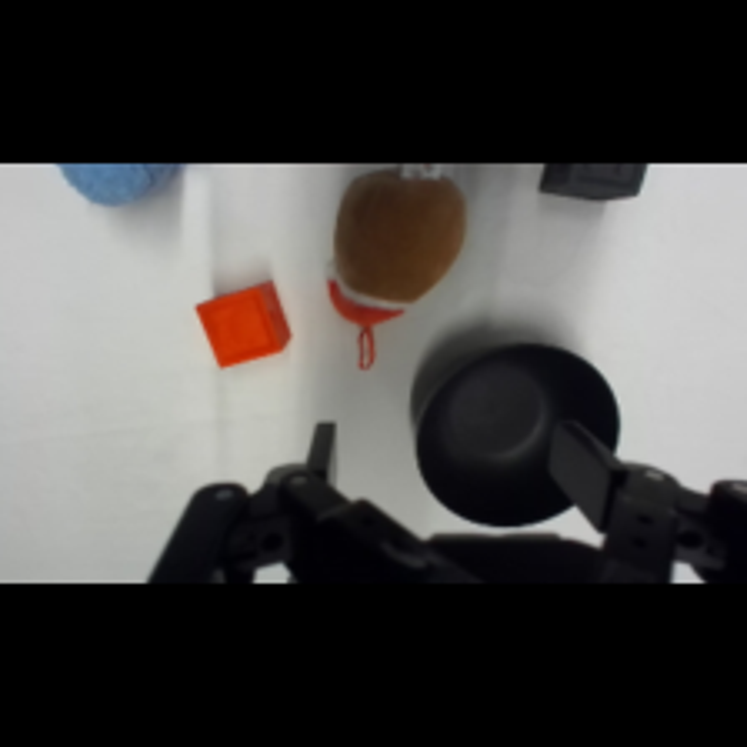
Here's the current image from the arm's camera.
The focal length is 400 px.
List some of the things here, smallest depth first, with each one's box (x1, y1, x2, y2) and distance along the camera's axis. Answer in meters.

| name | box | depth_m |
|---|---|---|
| brown plush toy | [330, 163, 467, 370] | 0.276 |
| orange cube | [197, 283, 290, 367] | 0.326 |
| black bowl | [417, 347, 620, 527] | 0.407 |

